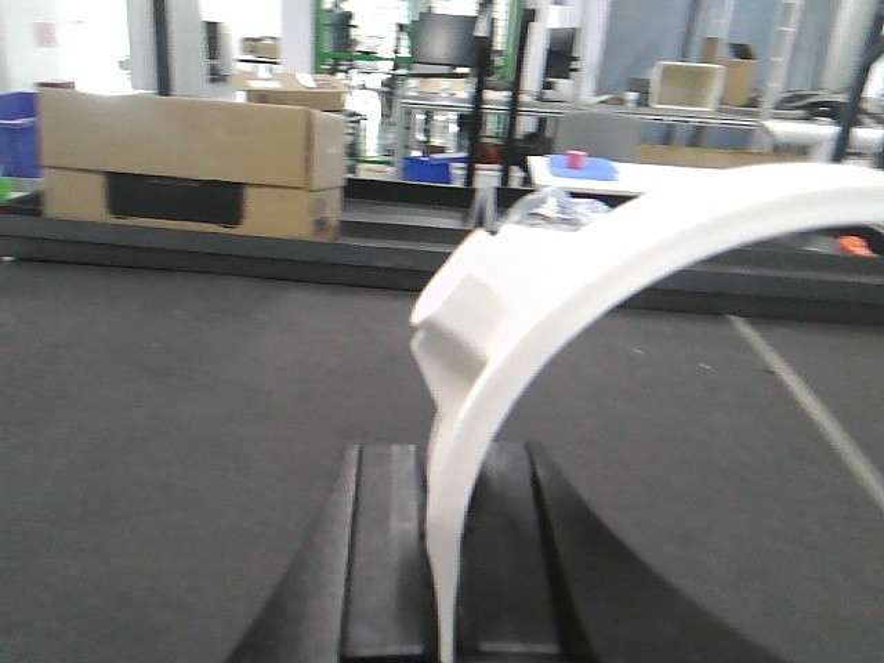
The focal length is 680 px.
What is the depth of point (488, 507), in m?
0.090
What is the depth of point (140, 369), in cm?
86.4
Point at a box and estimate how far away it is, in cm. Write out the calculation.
Location: (142, 159)
Endpoints: (184, 228), (195, 100)
Apparent size = √((195 − 184)² + (228 − 100)²) = 128 px
Physical size ≈ 21.9 cm
Depth = focal length × physical size / apparent size = 680 × 21.9 / 128 = 116.3 cm
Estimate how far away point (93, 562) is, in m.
0.559
